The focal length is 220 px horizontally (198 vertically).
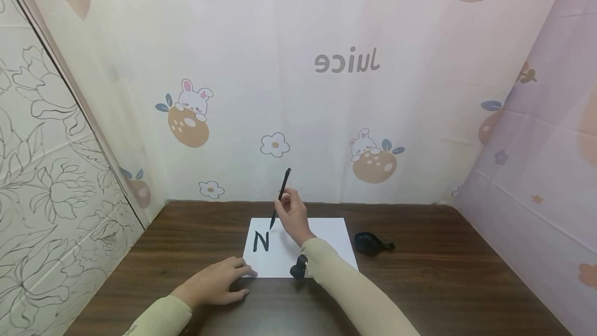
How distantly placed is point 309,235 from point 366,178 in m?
0.310

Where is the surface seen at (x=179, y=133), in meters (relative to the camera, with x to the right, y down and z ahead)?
(-0.319, -0.111, 0.626)

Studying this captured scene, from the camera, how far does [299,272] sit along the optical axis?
486 mm

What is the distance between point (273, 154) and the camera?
2.163 feet

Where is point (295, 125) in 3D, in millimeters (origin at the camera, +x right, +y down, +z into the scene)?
(14, -134, 607)

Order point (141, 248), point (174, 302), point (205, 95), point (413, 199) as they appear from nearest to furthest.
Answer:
point (174, 302)
point (205, 95)
point (141, 248)
point (413, 199)

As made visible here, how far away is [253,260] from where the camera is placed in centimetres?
57.7

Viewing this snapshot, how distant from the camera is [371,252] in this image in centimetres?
58.4

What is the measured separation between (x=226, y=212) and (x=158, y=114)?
385 mm

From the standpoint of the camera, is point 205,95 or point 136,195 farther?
point 136,195

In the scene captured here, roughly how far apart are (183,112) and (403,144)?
618 mm

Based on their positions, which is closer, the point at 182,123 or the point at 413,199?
the point at 182,123

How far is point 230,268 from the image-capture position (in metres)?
0.474

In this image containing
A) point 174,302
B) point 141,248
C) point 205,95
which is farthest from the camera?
point 141,248

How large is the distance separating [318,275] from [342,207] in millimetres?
342

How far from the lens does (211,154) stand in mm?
652

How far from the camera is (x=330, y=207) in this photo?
0.752 metres

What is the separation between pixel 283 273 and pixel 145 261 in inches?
14.10

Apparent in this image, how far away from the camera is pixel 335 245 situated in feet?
3.354

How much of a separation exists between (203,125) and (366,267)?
0.590 meters

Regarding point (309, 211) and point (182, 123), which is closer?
point (182, 123)

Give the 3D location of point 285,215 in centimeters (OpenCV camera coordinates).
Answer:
(-1.3, 12.5, 52.9)

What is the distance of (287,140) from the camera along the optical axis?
0.627m
